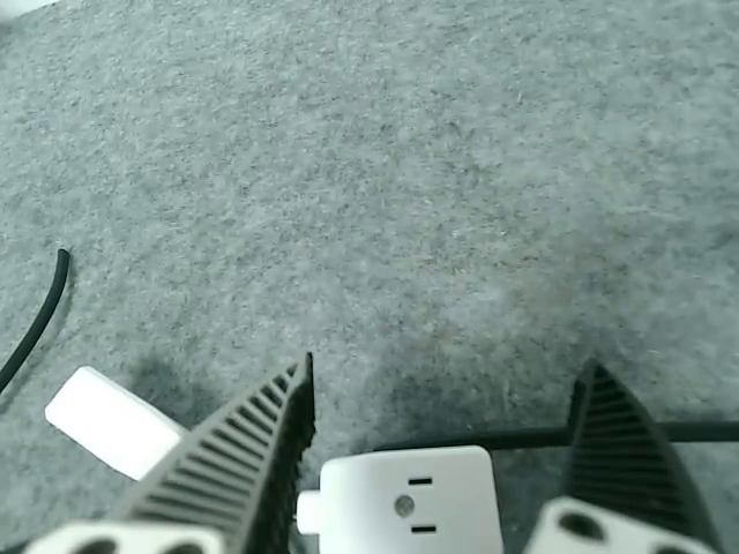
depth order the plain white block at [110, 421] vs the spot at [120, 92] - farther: the spot at [120, 92]
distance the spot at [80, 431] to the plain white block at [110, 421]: 1.1 centimetres
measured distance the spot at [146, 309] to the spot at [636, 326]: 19.4 centimetres
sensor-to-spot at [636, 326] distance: 17.3 centimetres
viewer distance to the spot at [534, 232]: 19.9 centimetres
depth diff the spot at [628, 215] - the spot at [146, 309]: -3.5 centimetres
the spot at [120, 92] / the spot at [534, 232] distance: 25.7 centimetres
